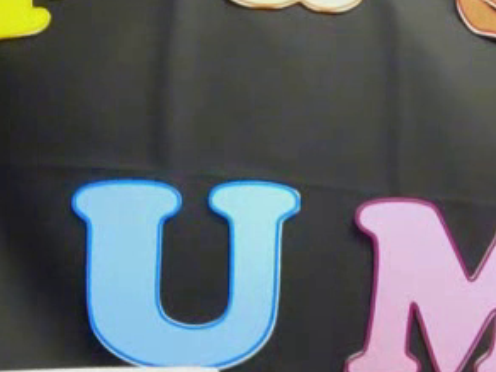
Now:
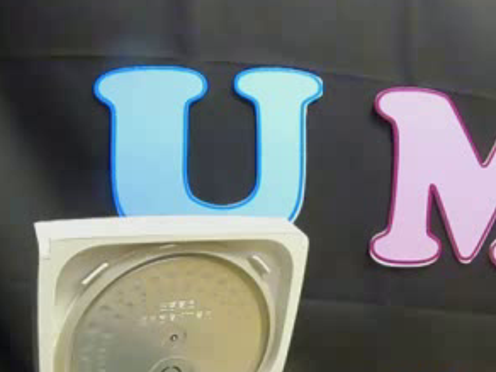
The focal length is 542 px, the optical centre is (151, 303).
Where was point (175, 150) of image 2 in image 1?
[149, 269]
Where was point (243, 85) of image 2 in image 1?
[219, 201]
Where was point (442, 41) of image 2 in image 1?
[433, 140]
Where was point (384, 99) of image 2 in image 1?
[365, 212]
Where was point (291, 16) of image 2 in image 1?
[272, 120]
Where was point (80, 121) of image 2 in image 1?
[58, 236]
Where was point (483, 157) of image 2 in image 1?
[470, 270]
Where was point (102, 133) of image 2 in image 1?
[78, 249]
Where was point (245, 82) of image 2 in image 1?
[220, 197]
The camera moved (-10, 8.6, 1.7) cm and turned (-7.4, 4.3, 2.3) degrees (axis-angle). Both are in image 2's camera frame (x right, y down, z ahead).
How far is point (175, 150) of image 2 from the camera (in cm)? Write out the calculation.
In image 1: (149, 269)
Lens distortion: too large to triangulate
Estimated depth ≈ 73.8 cm
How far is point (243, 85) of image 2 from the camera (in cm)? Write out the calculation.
In image 1: (219, 201)
Lens distortion: too large to triangulate
Estimated depth ≈ 70.9 cm
